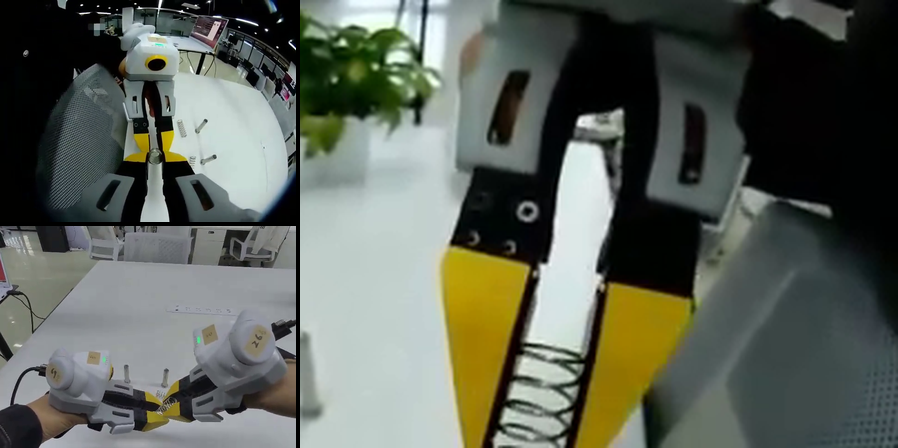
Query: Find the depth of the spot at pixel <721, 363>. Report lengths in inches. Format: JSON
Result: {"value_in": 10.8}
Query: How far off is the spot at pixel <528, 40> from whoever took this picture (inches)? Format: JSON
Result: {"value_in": 5.1}
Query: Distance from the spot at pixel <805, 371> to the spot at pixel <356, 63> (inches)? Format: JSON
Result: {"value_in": 32.0}
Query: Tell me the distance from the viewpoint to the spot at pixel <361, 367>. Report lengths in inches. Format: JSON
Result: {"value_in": 11.1}
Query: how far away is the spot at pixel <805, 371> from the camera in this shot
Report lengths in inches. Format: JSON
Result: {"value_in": 8.6}
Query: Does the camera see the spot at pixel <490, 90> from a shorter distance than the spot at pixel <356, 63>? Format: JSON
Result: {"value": true}
